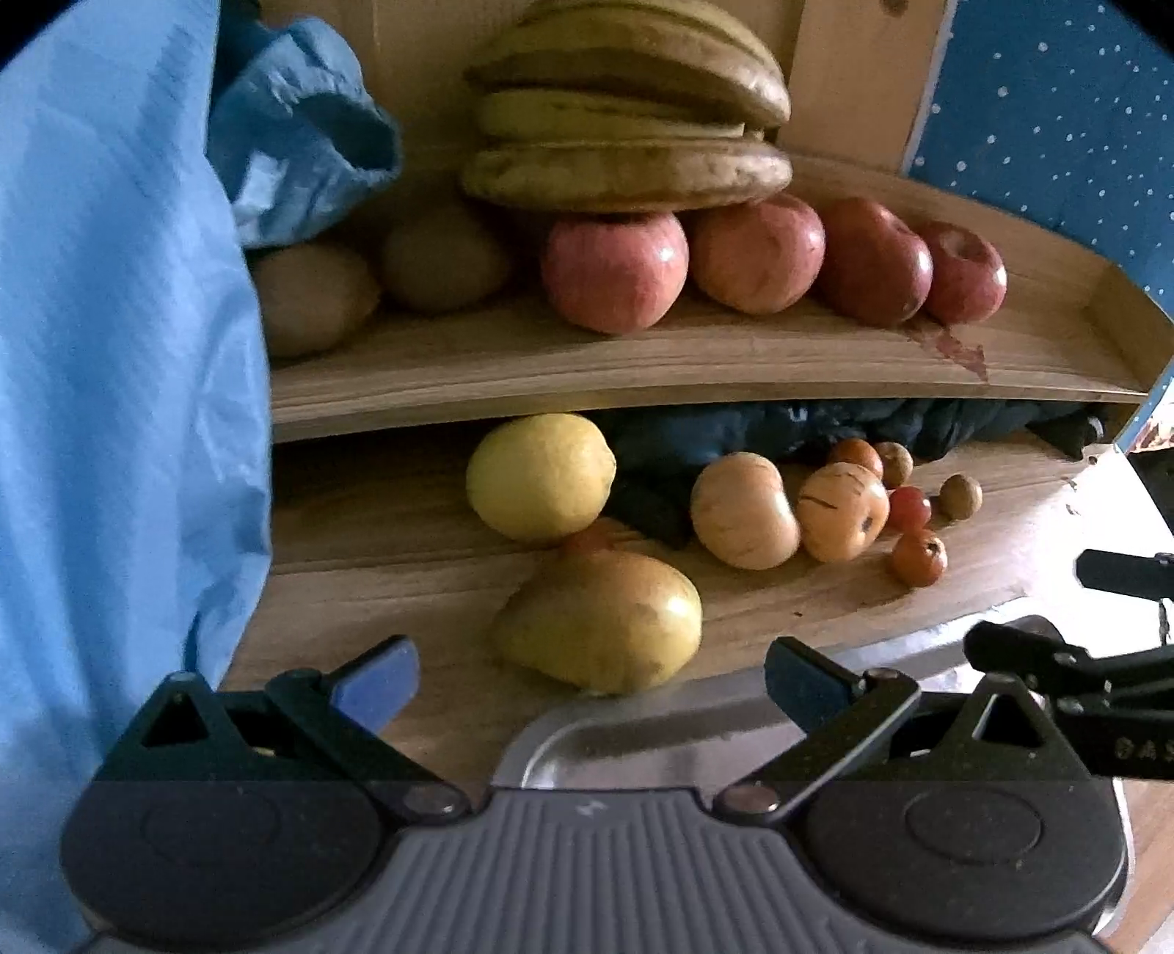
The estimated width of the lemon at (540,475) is 0.060 m.
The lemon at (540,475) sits 0.209 m from the camera.
